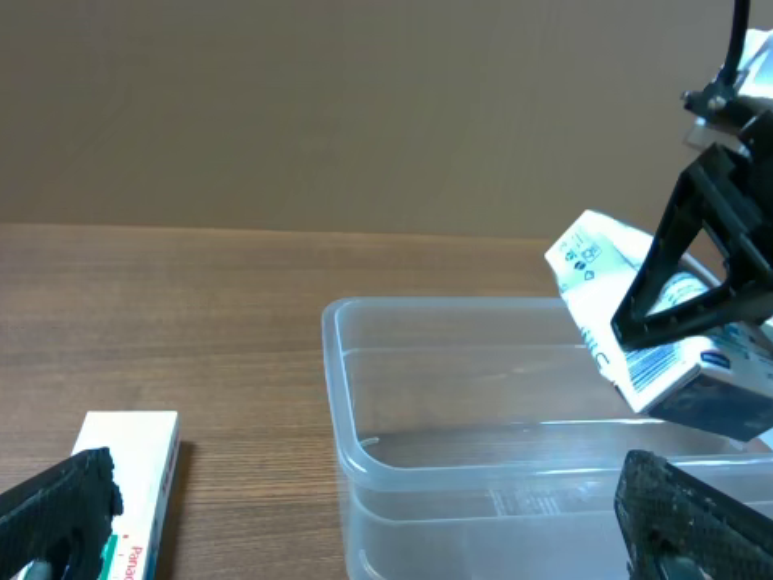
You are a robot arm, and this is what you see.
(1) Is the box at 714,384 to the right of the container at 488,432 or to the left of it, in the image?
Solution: Right.
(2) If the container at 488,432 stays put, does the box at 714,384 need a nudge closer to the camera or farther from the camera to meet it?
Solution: Farther.
